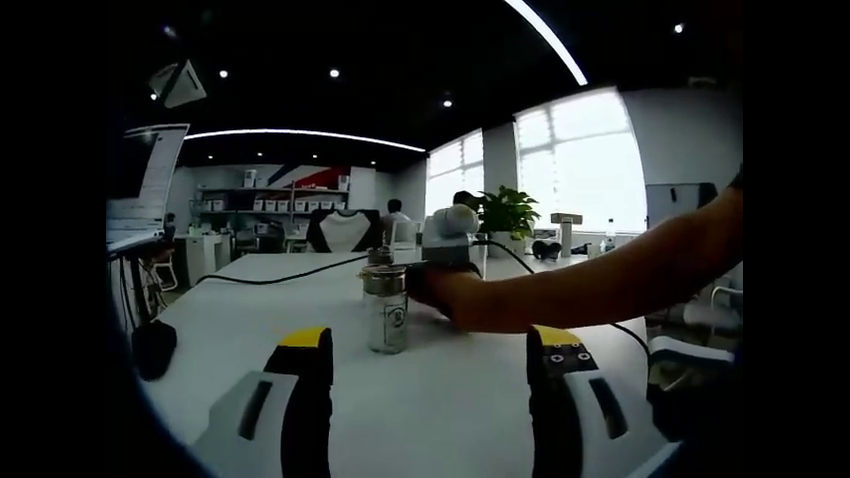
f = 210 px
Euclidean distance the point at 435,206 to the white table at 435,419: 424.7 cm
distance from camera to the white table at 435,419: 10.3 cm
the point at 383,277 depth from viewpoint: 18.6 cm
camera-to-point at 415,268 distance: 26.2 cm
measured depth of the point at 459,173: 368.7 cm
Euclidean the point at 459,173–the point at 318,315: 371.9 cm
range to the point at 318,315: 26.1 cm
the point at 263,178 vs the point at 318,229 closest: the point at 318,229
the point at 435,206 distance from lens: 427.9 cm
